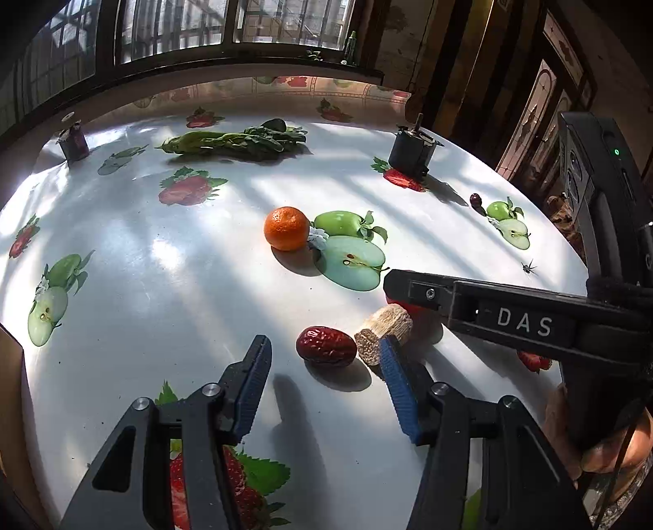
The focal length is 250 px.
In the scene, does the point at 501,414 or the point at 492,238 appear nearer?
the point at 501,414

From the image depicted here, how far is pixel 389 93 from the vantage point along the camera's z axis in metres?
0.465

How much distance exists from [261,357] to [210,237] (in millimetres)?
120

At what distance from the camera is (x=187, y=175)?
0.781 feet

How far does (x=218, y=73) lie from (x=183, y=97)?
0.632m

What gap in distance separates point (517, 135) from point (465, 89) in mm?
1580

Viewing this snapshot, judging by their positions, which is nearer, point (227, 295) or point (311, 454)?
point (311, 454)

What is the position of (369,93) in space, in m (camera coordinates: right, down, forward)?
(0.100, -0.416, 0.459)

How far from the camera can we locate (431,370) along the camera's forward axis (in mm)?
144

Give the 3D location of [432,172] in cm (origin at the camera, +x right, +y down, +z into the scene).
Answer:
(17.4, -16.6, 35.6)

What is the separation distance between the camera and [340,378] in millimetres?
133

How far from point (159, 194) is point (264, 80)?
36.3 centimetres

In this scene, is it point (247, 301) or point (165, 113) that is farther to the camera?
point (165, 113)

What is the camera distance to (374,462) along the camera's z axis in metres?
0.103

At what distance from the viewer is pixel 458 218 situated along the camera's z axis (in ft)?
0.903

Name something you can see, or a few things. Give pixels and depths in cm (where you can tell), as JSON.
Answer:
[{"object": "round table", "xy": [123, 285], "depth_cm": 13.9}, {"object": "wrinkled red jujube", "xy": [325, 345], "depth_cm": 12.7}, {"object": "small dark jar", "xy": [74, 141]}, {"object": "mandarin orange", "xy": [287, 228], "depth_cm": 17.1}, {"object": "small dark fruit", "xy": [476, 200], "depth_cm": 29.8}]

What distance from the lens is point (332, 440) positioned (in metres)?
0.110

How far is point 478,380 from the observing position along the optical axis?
142 millimetres
